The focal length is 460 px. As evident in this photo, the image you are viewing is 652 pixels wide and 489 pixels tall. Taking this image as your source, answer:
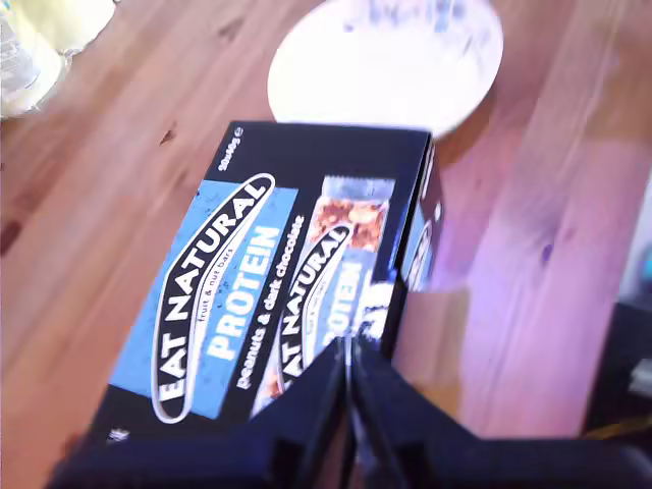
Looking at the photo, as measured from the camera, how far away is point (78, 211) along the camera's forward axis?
453 millimetres

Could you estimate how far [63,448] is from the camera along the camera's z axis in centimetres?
34.7

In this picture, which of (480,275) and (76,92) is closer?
(480,275)

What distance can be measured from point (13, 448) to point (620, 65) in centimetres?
56.1

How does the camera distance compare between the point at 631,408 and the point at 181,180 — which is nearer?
the point at 631,408

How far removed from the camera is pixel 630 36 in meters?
0.370

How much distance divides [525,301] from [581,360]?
1.84 inches

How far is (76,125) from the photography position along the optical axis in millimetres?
514

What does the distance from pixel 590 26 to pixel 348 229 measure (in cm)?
30.1

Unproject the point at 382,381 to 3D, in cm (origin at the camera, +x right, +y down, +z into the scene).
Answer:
(1.1, 2.9, 10.1)

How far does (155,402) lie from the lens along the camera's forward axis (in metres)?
0.240

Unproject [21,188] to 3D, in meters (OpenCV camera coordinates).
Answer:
(-0.330, -0.065, 0.492)

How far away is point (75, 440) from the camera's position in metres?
0.347

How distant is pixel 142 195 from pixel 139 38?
241mm

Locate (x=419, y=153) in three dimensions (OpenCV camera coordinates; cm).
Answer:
(4.9, -5.5, 26.4)

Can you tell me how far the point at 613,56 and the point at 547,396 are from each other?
0.901 feet

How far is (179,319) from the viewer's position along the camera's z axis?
259 mm

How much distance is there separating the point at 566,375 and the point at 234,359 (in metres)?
0.193

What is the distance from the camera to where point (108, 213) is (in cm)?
44.1

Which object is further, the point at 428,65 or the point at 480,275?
the point at 428,65

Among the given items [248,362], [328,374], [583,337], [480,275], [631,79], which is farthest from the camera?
[631,79]

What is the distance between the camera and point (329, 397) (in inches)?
3.81

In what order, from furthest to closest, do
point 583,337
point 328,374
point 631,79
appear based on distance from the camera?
point 631,79, point 583,337, point 328,374
